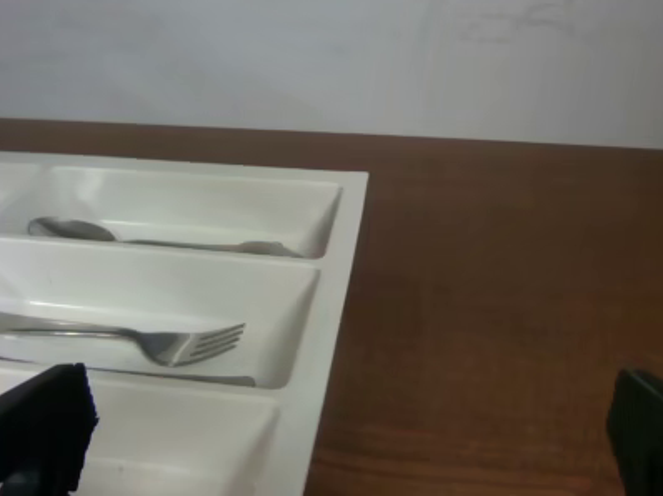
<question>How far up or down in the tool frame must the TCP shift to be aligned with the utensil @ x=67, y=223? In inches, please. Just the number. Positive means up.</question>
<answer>-5.0</answer>
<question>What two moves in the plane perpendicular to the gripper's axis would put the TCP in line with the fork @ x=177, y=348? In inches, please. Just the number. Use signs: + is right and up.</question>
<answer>[-4.1, -5.9]</answer>
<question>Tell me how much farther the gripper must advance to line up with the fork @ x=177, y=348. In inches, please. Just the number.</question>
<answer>7.4</answer>
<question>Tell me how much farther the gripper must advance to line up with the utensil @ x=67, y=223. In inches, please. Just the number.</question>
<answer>12.0</answer>
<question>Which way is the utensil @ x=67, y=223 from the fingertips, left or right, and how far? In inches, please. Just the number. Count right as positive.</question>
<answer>-8.8</answer>
